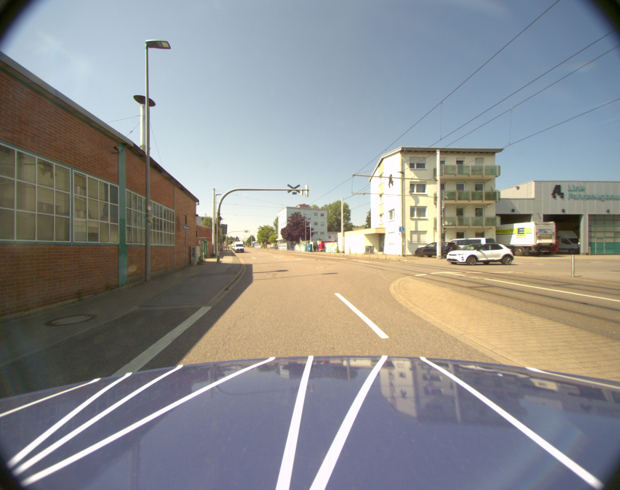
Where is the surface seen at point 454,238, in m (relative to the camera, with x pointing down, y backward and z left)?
(-0.96, -24.39, -16.01)

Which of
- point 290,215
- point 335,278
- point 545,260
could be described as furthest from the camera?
point 290,215

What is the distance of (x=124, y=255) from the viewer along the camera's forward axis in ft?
25.2

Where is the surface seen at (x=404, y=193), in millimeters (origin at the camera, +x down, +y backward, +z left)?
(-5943, -23874, -10265)

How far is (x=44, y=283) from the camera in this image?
5181 mm

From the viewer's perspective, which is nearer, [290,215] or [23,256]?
[23,256]

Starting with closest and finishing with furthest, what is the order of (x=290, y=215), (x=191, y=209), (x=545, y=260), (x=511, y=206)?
(x=191, y=209) < (x=545, y=260) < (x=511, y=206) < (x=290, y=215)

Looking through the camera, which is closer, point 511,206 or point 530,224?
point 530,224

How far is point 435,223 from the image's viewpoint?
24196 millimetres

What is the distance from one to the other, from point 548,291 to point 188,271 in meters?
15.7

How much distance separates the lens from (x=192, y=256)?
15.5 metres

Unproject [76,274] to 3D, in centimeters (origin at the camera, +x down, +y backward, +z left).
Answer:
(73, -599, 645)

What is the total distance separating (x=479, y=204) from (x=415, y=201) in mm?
7397

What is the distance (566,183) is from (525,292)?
30.6 meters

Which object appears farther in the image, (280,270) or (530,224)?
(530,224)

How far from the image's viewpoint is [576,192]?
25224 millimetres

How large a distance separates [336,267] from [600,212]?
33.9m

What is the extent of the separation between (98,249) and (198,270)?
678 cm

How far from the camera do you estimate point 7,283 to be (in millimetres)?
4487

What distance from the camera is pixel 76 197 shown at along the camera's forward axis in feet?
20.6

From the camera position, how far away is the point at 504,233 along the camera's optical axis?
82.9 ft

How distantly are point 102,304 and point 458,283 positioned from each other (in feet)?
39.2

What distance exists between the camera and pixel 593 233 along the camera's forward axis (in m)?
25.6
